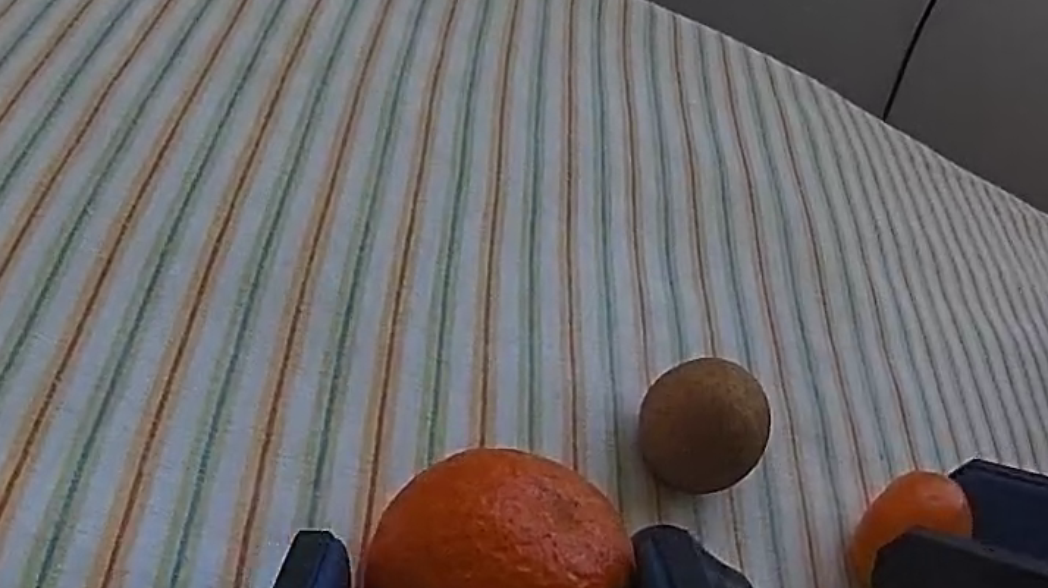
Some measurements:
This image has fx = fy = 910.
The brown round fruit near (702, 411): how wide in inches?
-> 1.0in
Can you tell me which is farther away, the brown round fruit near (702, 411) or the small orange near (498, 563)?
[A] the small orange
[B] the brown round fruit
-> [B] the brown round fruit
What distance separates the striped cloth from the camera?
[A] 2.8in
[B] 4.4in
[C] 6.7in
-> [C] 6.7in
